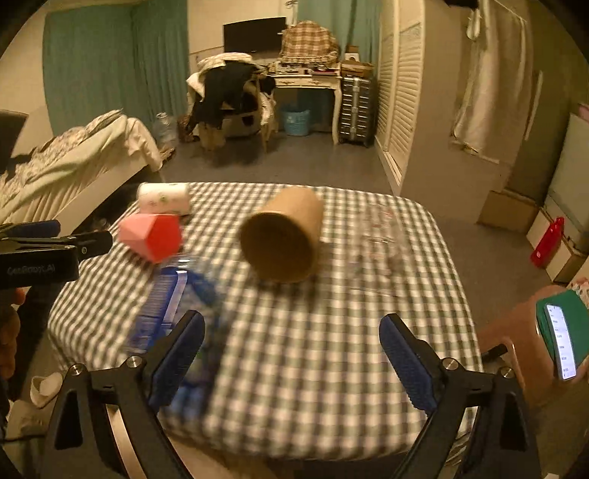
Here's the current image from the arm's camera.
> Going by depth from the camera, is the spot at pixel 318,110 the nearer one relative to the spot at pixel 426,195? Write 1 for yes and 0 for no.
0
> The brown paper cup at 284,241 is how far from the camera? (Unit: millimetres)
About 293 millimeters from the camera.
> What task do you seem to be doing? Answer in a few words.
Handling objects on a table
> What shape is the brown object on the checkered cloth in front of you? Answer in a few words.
A hollow cylinder
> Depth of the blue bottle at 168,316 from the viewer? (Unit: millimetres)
155 millimeters or so.
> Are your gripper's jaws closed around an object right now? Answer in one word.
No
